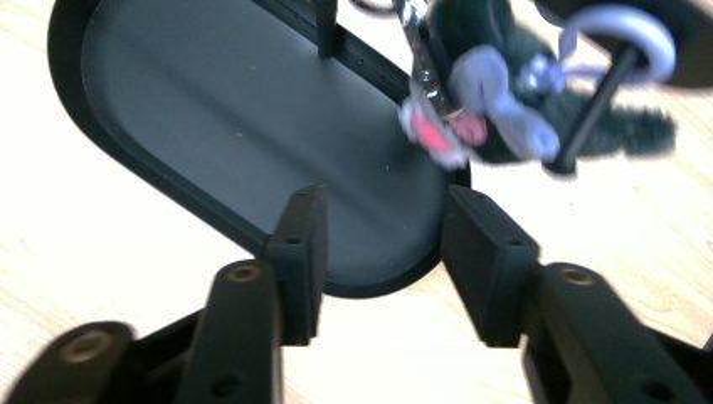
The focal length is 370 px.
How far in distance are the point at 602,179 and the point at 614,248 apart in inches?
2.15

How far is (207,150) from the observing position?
0.260 metres

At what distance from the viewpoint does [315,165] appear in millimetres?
264

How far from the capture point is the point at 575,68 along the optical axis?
10.7cm

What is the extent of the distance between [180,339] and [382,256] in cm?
21.1

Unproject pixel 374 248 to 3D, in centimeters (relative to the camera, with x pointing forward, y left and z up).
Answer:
(26.9, -1.4, -3.3)

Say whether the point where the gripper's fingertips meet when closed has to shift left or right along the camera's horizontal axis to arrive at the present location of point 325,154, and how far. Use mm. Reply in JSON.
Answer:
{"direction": "left", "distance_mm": 30}

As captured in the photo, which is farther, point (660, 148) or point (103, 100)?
point (103, 100)

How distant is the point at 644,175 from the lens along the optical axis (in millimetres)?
281

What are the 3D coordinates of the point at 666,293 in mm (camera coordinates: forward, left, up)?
(285, -245, -71)

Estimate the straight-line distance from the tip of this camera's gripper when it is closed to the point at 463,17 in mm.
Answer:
75

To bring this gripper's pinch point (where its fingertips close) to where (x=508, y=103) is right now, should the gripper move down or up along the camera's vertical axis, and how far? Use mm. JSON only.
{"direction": "up", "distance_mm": 43}

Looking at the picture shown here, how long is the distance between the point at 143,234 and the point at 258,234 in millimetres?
82

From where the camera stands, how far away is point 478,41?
122 millimetres

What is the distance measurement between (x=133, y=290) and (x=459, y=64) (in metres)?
0.264

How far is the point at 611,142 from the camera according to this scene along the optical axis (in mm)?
120

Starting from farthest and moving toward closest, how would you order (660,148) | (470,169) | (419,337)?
(419,337)
(470,169)
(660,148)

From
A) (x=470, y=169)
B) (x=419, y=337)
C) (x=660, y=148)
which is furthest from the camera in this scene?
(x=419, y=337)

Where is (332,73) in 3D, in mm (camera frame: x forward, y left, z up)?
(262, 16, 93)

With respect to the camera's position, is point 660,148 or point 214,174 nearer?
point 660,148

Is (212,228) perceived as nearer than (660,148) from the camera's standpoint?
No

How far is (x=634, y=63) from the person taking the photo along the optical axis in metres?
0.089

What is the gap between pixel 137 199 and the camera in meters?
0.261

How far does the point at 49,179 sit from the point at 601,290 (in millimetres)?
326

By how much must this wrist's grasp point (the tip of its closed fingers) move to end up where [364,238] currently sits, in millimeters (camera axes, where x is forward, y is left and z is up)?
(156, 2, -17)

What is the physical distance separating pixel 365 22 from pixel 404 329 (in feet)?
0.746

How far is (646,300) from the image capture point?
28.4 cm
